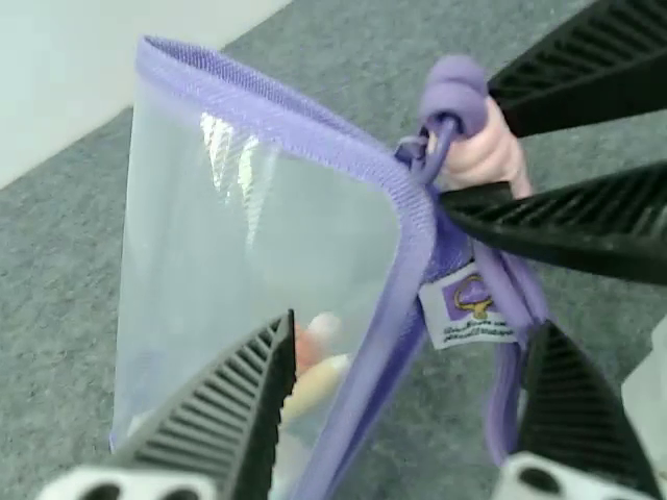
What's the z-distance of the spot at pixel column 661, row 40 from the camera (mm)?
90 mm
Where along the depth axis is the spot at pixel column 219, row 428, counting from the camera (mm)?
87 mm
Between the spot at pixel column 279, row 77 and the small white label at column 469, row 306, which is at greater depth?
The spot at pixel column 279, row 77
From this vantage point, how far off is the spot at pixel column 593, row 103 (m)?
0.100 m
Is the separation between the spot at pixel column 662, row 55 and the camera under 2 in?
No
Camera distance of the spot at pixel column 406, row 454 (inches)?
9.3 in
